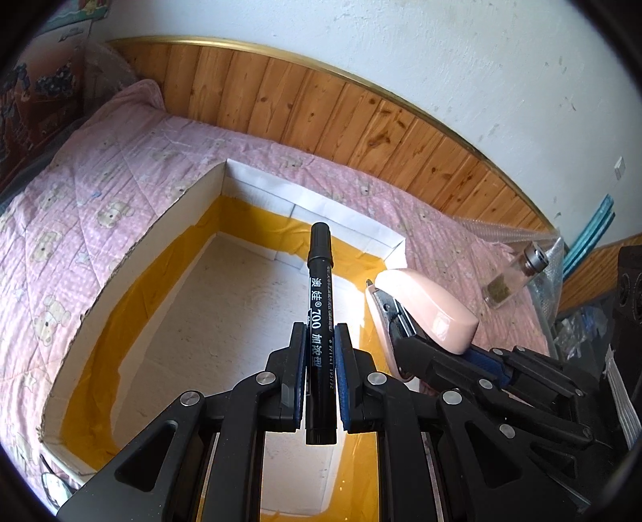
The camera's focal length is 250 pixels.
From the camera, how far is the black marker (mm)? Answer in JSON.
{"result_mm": 127}
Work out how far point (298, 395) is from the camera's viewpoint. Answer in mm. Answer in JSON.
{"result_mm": 75}
